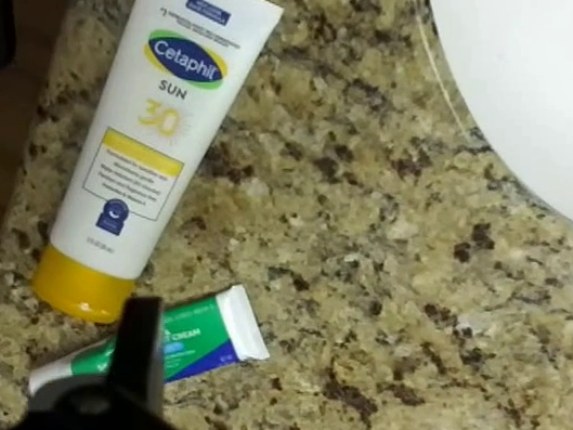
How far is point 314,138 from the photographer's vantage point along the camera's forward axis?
0.355 m

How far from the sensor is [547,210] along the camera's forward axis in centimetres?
35.6

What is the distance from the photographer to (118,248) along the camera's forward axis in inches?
13.81

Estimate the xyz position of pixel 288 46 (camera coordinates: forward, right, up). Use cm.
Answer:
(34.3, 0.1, 7.2)

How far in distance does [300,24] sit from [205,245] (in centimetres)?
11.2

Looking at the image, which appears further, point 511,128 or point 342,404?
point 342,404

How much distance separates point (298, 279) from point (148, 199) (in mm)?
82

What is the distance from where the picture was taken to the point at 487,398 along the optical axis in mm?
388

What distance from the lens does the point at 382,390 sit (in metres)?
0.392

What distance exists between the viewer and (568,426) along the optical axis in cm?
38.9

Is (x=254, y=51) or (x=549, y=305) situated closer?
(x=254, y=51)

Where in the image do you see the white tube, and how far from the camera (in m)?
(159,119), 0.340 m

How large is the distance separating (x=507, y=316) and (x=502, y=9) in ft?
0.453

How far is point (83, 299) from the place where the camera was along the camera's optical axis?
35.7cm

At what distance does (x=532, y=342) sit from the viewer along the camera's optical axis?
0.377 metres

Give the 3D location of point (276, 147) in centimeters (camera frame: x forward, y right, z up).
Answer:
(35.8, -0.5, 3.0)

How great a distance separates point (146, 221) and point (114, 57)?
7.5 centimetres

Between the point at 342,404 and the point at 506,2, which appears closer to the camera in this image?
the point at 506,2
